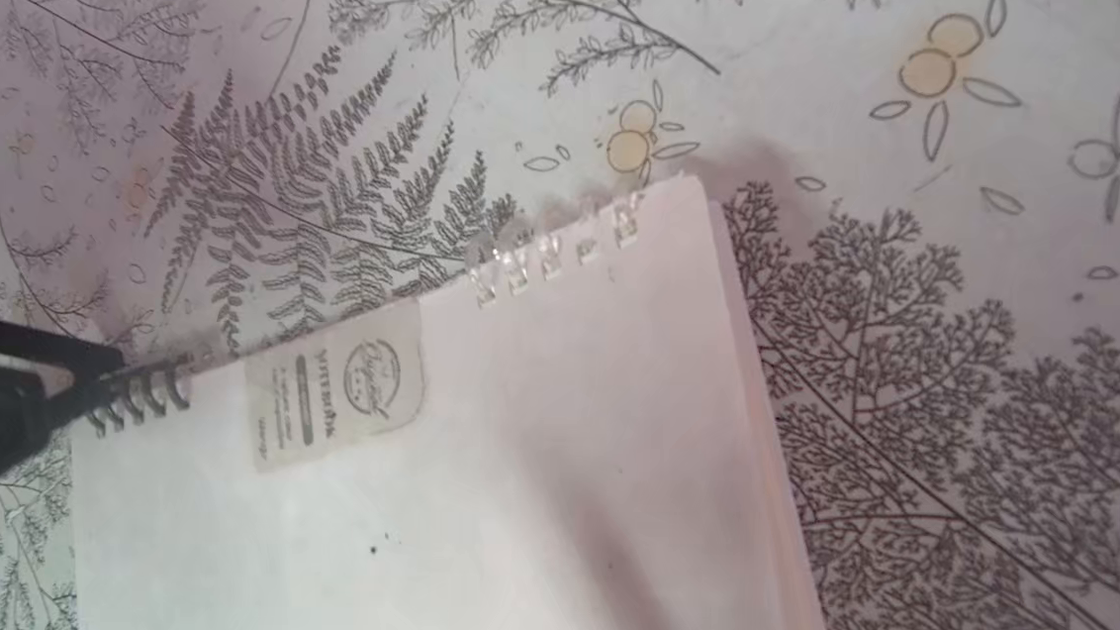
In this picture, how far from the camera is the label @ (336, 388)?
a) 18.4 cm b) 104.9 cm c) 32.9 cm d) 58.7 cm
a

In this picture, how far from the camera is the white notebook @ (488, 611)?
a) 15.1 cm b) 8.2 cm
a

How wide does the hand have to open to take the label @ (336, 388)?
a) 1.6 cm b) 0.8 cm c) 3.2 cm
c

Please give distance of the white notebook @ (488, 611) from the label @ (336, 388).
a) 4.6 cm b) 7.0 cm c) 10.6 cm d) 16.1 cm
b

